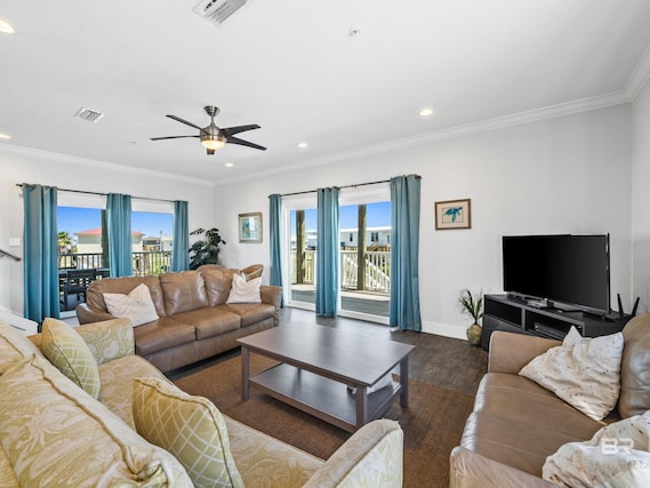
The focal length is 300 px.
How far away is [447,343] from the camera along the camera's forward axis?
3759 millimetres

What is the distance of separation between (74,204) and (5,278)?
138 centimetres

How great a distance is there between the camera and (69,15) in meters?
1.80

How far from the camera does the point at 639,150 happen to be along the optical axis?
9.25 feet

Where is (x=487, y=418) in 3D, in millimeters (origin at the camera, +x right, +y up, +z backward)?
(759, -824, -1464)

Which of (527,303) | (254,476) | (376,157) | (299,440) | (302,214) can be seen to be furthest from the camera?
(302,214)

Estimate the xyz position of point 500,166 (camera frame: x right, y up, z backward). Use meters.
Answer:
(2.06, 0.92, -3.68)

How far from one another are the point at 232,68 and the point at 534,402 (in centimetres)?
298

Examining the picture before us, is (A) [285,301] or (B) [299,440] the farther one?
(A) [285,301]

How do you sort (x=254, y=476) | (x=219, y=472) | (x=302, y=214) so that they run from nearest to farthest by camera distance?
(x=219, y=472)
(x=254, y=476)
(x=302, y=214)

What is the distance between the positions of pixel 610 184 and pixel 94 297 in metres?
5.24

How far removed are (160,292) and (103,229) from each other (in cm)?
280

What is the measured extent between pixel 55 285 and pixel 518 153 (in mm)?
6443

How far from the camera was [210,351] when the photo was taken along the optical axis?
311 centimetres

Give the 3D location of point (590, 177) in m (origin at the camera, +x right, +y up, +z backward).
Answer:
(2.69, 0.67, -3.22)

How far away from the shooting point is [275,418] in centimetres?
214

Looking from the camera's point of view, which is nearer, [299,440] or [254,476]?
[254,476]

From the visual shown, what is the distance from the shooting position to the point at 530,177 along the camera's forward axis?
3514mm

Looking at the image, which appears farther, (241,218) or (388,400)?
(241,218)

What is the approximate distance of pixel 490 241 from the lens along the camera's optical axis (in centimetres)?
375

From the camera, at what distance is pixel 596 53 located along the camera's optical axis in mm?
2401

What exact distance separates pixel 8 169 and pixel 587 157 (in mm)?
7179

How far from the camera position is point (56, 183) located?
447cm
